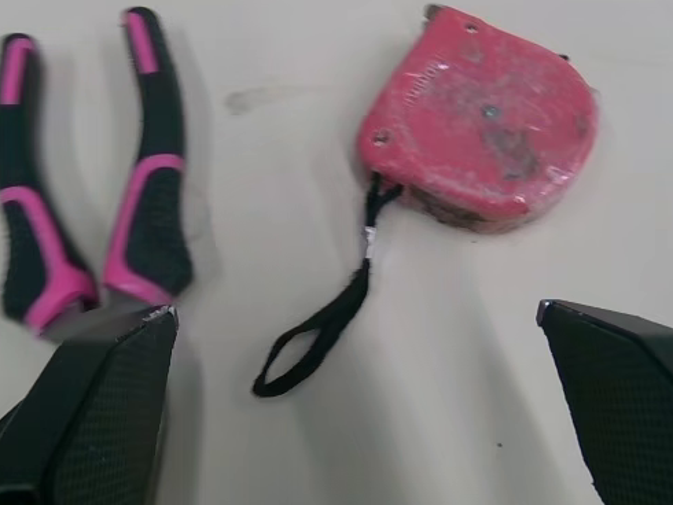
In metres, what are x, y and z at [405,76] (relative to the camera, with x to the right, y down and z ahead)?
(0.021, -0.053, 0.166)

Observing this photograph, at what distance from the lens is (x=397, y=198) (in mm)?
162

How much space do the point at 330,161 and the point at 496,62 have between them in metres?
0.06

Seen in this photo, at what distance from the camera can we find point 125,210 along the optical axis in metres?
0.15

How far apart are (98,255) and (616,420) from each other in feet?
0.46

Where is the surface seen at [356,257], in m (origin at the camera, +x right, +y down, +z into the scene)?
(0.006, 0.001, 0.157)

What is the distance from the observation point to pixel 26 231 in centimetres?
14.5

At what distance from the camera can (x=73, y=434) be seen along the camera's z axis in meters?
0.06

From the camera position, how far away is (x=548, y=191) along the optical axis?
14.6 centimetres

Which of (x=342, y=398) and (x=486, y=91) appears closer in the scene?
(x=342, y=398)

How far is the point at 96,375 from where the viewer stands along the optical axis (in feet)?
0.22

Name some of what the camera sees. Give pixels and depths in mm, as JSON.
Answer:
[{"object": "pink tape measure", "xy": [481, 125], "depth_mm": 157}, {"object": "pliers", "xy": [154, 225], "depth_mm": 143}]

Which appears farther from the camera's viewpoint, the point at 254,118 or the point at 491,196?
the point at 254,118

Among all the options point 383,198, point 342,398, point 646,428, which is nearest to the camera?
point 646,428

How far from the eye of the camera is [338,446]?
13.2 cm

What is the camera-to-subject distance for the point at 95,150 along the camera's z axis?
17.5 centimetres

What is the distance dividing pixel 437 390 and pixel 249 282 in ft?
0.20

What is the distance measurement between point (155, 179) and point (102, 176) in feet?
0.10
